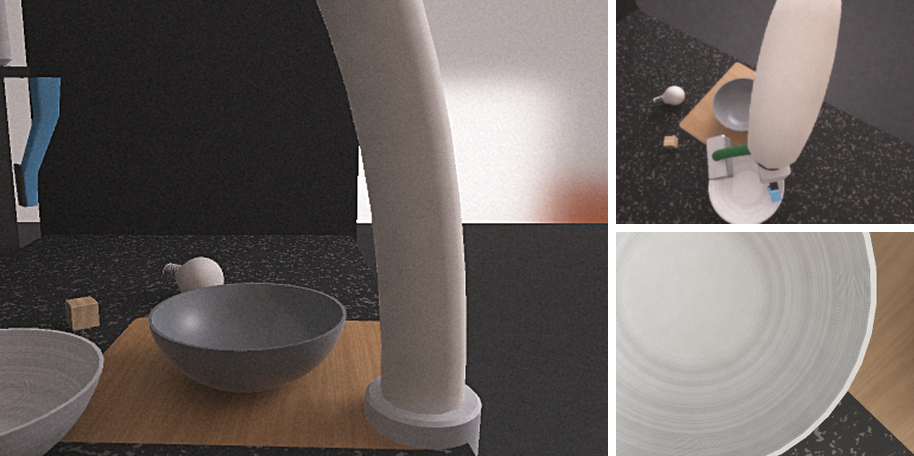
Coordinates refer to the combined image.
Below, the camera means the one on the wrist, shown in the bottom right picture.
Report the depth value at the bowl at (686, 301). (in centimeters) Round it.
The depth is 28 centimeters.
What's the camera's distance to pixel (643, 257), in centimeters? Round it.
About 27 centimeters from the camera.
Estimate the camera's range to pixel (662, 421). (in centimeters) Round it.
Somewhere near 27 centimeters.
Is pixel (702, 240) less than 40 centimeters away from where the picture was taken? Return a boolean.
True
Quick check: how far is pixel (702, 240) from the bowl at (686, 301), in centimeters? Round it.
Around 4 centimeters, point to point.
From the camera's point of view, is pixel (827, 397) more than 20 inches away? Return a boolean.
False
